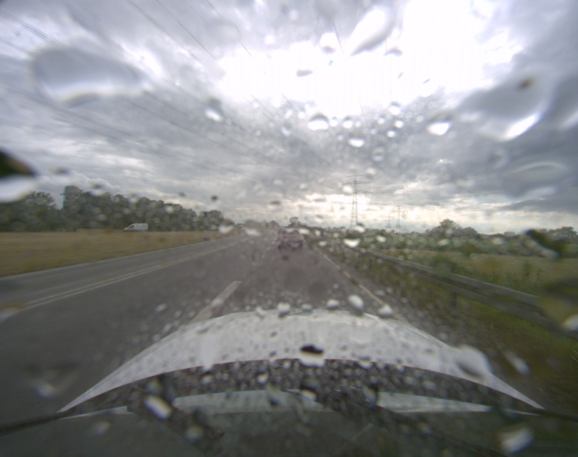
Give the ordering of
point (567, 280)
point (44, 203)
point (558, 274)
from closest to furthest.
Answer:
1. point (567, 280)
2. point (558, 274)
3. point (44, 203)

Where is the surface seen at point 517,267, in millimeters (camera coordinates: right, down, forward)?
(22403, 3968, 21592)

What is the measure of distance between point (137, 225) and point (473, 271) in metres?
69.9

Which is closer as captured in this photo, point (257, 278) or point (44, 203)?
point (257, 278)

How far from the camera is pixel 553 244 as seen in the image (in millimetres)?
41758

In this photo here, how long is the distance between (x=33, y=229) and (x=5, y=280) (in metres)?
74.0

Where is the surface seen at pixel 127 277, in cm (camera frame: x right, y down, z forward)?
(-544, 163, 711)

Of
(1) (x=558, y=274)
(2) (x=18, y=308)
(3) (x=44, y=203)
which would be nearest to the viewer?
(2) (x=18, y=308)

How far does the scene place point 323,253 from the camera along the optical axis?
1269cm

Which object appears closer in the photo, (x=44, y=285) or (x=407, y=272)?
(x=407, y=272)

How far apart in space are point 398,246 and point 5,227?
3660 inches

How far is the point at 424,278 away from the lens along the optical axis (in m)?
4.41

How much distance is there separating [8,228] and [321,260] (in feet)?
268

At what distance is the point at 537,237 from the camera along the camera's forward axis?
4210cm

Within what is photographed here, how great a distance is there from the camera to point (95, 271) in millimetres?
8104

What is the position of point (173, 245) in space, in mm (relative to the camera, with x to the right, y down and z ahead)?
(-12254, 1830, 22170)

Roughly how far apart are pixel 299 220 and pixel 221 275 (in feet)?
24.8

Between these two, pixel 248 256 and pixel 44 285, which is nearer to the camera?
pixel 44 285

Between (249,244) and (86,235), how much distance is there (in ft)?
136

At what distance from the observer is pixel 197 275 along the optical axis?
7221 mm

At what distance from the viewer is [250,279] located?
6.59m

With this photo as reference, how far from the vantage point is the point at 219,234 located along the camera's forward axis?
4756cm

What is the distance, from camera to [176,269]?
336 inches
